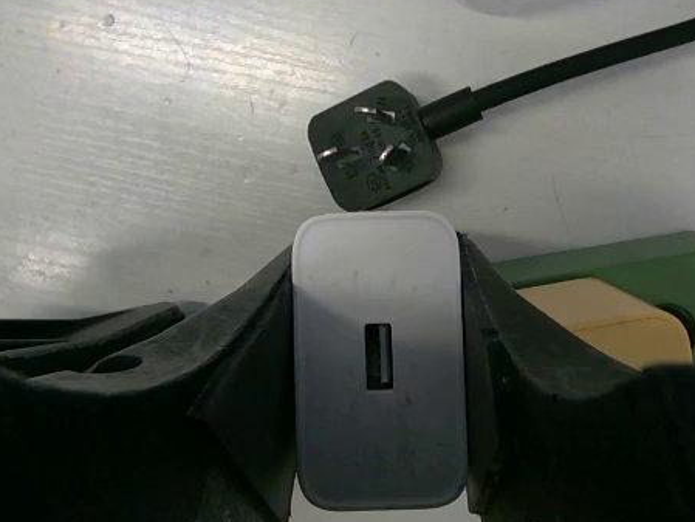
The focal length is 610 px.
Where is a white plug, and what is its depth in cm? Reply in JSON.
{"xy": [375, 352], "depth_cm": 11.5}
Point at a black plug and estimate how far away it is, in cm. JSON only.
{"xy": [380, 141], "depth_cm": 18.3}
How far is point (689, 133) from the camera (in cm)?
19.9
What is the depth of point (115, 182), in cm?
20.5
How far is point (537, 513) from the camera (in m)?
0.065
